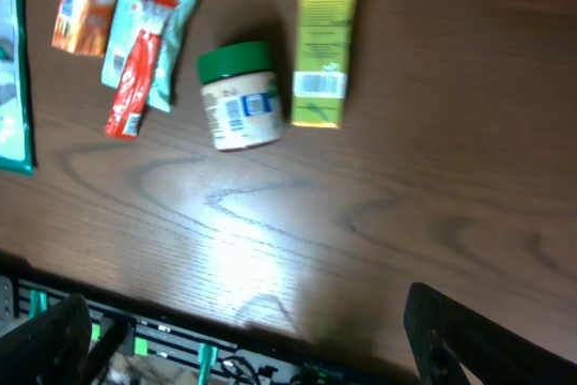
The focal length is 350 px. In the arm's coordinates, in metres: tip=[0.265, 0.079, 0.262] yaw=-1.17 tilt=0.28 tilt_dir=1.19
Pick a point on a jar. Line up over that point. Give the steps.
Jar: pixel (240, 99)
Where the gripper would land: (293, 164)
Error right in the image ≈ -0.041 m
Error up in the image ≈ 0.062 m
Image right, in the arm's axes = (cos(yaw), sin(yaw)) = (cos(-1.17), sin(-1.17)) = (0.390, -0.921)
Image up, in the arm's axes = (-sin(yaw), cos(yaw)) = (0.921, 0.390)
Move = error right * image right + error up * image up = -0.041 * (0.390, -0.921) + 0.062 * (0.921, 0.390) = (0.041, 0.062) m
Target = tip + move = (0.265, 0.079) + (0.041, 0.062) = (0.306, 0.141) m
Length of the move = sqrt(0.041^2 + 0.062^2) = 0.074 m
Lined up before moving (within 0.02 m)? 0.074 >= 0.02, so no
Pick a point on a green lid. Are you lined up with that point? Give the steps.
Green lid: pixel (244, 58)
Where the gripper would land: (293, 164)
Error right in the image ≈ -0.040 m
Error up in the image ≈ 0.094 m
Image right, in the arm's axes = (cos(yaw), sin(yaw)) = (cos(-1.17), sin(-1.17)) = (0.390, -0.921)
Image up, in the arm's axes = (-sin(yaw), cos(yaw)) = (0.921, 0.390)
Move = error right * image right + error up * image up = -0.040 * (0.390, -0.921) + 0.094 * (0.921, 0.390) = (0.071, 0.074) m
Target = tip + move = (0.265, 0.079) + (0.071, 0.074) = (0.336, 0.153) m
Length of the move = sqrt(0.071^2 + 0.074^2) = 0.103 m
Lined up (within 0.02 m)? 0.103 >= 0.02, so no
